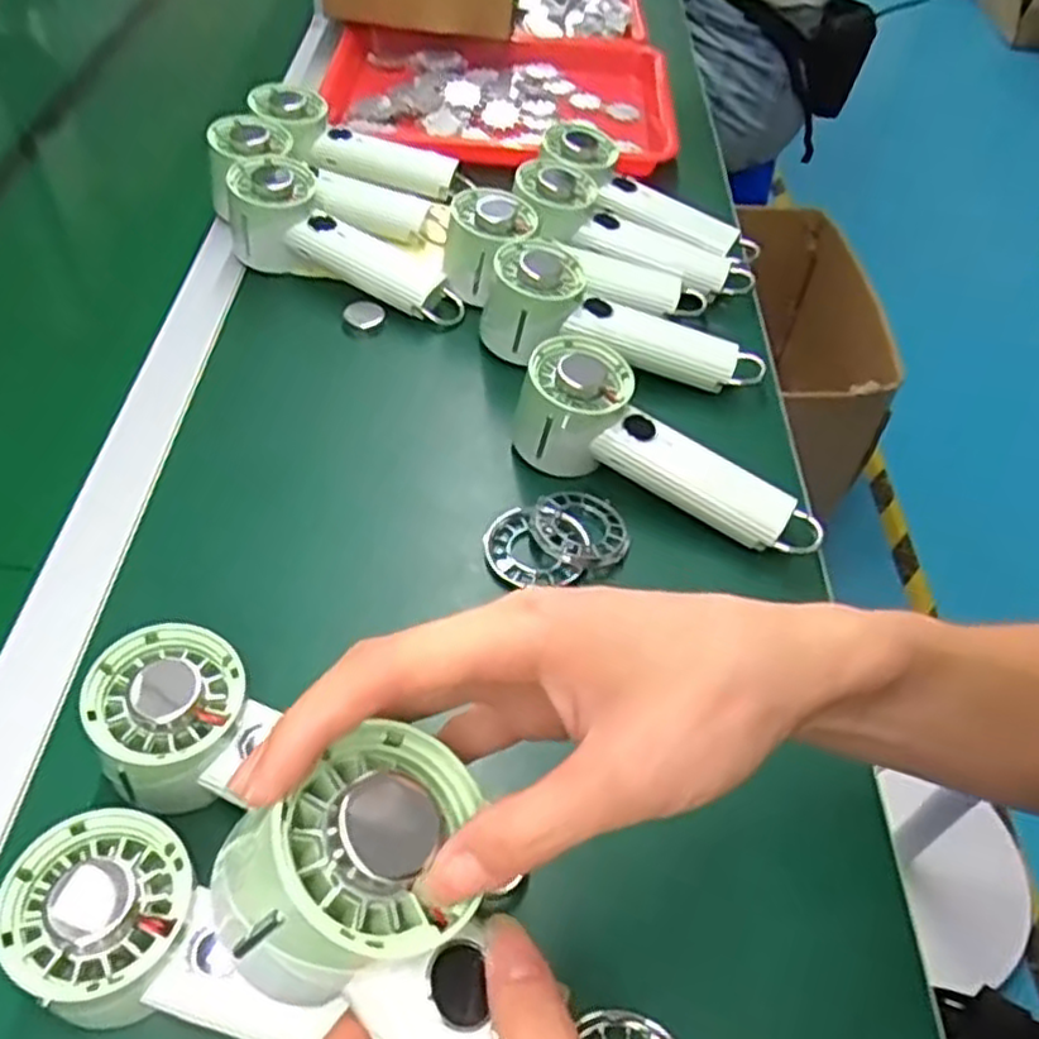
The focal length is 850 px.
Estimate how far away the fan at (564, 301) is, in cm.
57.1
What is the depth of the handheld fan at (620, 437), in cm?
50.4
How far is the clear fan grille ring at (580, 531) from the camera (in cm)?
49.2
